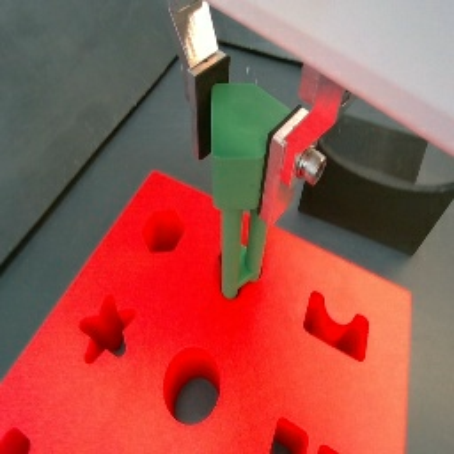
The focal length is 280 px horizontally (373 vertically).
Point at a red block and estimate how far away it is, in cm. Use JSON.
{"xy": [288, 362], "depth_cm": 17.6}
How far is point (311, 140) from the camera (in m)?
0.108
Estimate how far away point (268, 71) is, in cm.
44.1
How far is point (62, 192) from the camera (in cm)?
32.1
